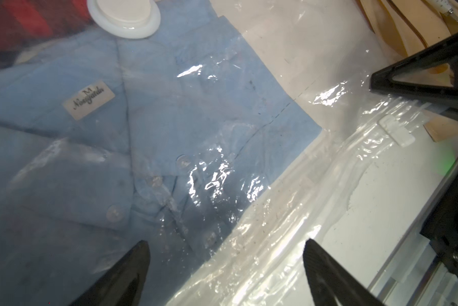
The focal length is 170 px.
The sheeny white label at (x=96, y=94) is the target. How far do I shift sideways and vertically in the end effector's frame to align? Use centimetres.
The in-plane displacement from the gripper axis to the sheeny white label at (x=96, y=94) amounts to 9.4 centimetres left and 6.5 centimetres up.

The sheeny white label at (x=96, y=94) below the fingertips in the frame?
No.

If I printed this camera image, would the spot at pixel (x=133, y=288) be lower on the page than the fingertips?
Yes.

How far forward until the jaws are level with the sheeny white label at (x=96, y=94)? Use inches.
Approx. 2.6 inches.

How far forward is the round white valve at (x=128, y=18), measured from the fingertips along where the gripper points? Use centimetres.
9.3 centimetres along the approach axis.

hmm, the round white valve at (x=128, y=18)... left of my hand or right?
left

